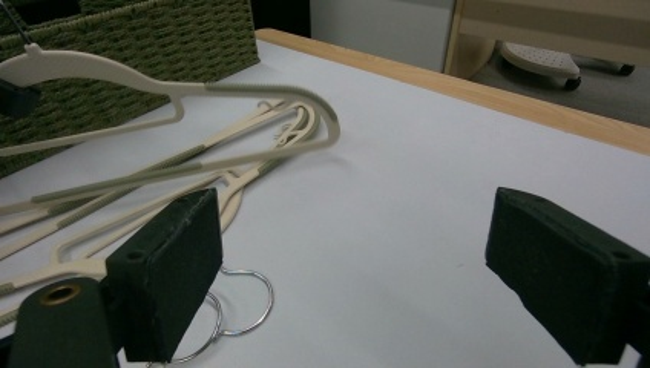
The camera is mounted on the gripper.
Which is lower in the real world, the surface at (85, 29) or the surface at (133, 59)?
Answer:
The surface at (133, 59)
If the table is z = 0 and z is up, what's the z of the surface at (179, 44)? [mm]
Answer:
66mm
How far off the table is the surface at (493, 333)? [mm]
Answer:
0mm
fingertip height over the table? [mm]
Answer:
129mm
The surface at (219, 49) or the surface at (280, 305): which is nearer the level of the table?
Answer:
The surface at (280, 305)
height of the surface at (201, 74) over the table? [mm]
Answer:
18mm
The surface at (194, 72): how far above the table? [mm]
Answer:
26mm
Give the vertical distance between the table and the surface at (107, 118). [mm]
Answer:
15mm
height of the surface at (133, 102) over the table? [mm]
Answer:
20mm
